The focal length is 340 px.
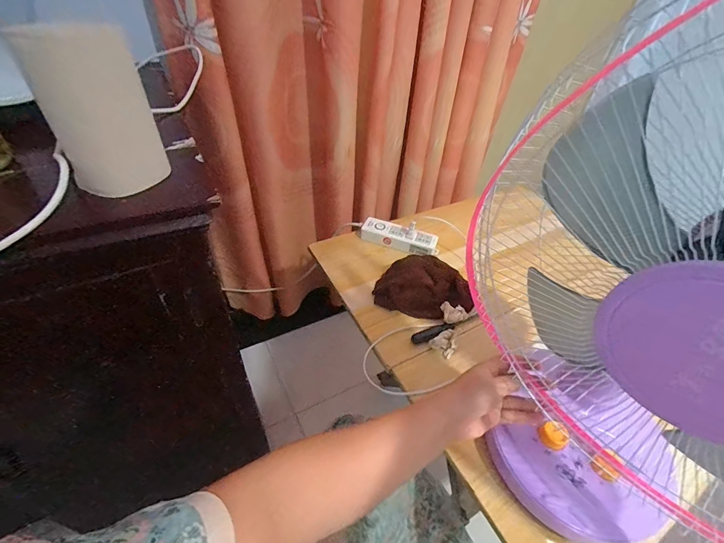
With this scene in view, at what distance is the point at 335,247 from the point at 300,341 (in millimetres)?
630

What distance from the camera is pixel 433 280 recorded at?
67.4 centimetres

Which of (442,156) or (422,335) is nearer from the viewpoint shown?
(422,335)

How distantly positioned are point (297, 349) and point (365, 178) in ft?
2.25

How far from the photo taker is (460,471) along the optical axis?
454 mm

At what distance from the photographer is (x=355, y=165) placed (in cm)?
93.7

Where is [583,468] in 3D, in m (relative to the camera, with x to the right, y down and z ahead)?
(0.277, 0.246, 0.425)

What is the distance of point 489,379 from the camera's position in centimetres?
38.5

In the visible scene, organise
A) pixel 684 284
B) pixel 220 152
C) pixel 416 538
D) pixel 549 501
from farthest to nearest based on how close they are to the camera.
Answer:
1. pixel 220 152
2. pixel 416 538
3. pixel 549 501
4. pixel 684 284

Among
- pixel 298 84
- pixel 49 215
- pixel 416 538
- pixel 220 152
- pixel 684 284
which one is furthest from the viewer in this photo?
pixel 298 84

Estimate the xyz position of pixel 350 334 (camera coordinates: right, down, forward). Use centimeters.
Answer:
(-4.6, 24.5, 132.2)

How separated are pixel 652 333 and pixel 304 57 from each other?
0.85 meters

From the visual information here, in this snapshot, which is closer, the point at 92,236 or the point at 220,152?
the point at 92,236

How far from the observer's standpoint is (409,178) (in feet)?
3.35

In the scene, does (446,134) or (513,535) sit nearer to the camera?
(513,535)

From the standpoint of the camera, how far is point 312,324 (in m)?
1.29

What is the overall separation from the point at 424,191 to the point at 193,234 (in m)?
0.83

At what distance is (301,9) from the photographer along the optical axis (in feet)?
2.42

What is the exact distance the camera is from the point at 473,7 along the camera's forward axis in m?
0.79

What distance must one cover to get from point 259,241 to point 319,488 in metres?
0.77

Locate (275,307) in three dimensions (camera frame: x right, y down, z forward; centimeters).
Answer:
(-29.8, 12.5, 117.4)

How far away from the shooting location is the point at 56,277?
314mm

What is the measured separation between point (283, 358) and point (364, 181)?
2.342ft
